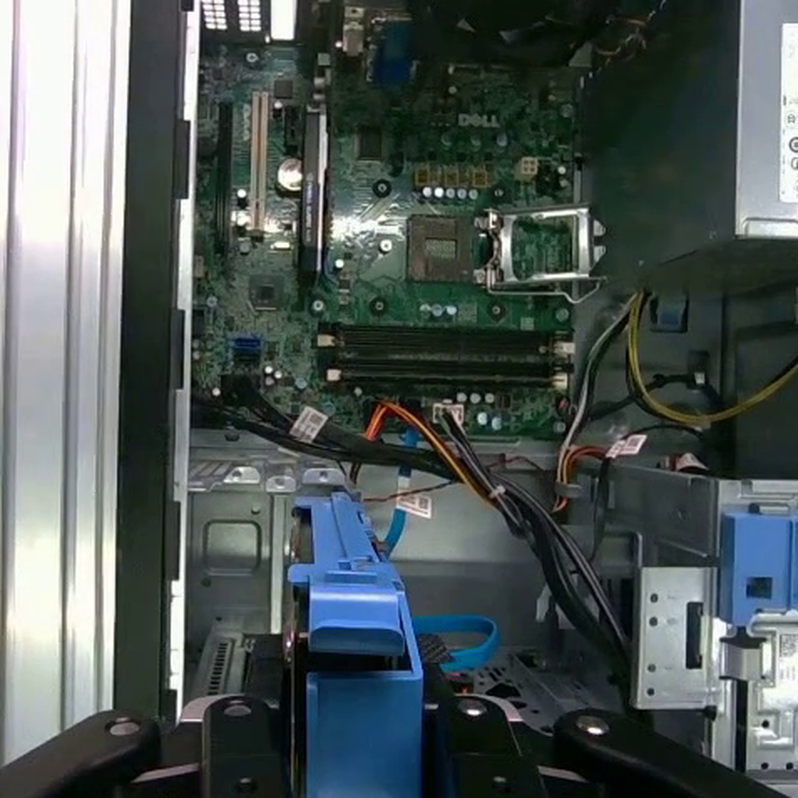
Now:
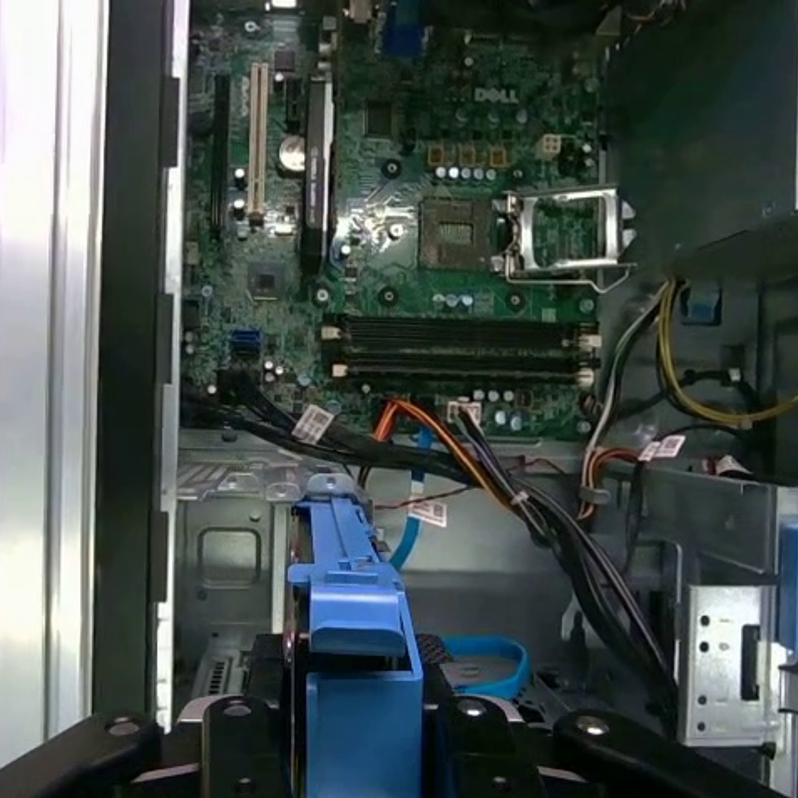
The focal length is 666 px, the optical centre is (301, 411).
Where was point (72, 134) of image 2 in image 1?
[87, 156]
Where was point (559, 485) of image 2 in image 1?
[536, 481]
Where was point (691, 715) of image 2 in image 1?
[642, 681]
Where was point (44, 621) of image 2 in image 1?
[61, 611]
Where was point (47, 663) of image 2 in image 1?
[63, 645]
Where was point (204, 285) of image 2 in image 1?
[209, 296]
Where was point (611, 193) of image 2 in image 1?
[584, 211]
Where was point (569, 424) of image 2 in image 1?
[546, 424]
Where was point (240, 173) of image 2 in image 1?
[242, 193]
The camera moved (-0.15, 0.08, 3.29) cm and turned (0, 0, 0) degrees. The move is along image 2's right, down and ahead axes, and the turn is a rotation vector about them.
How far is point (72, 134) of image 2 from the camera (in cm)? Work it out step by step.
Match in image 1: (87, 156)
Lens distortion: small
Without the rotation = (87, 156) rotated by (0, 0, 0) degrees = (87, 156)
Disparity in y = 156 - 134 = 22 px
Pixels from centre = 156 - 411 = -255 px
Depth = (focal length * move down - pixels from centre * move ahead) / disparity = (666 * 0.08 - (-255) * 3.29) / 22 = (53.28 - (-838.95)) / 22 = 892.23 / 22 = 40.6 cm
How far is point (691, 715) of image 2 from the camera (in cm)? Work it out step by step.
Match in image 1: (642, 681)
Lens distortion: small
Without the rotation = (642, 681) rotated by (0, 0, 0) degrees = (642, 681)
Disparity in x = 642 - 691 = -49 px
Pixels from centre = 642 - 301 = 341 px
Depth = (focal length * move right - pixels from centre * move ahead) / disparity = (666 * (-0.15) - 341 * 3.29) / (-49) = (-99.9 - 1121.89) / (-49) = -1221.79 / (-49) = 24.9 cm
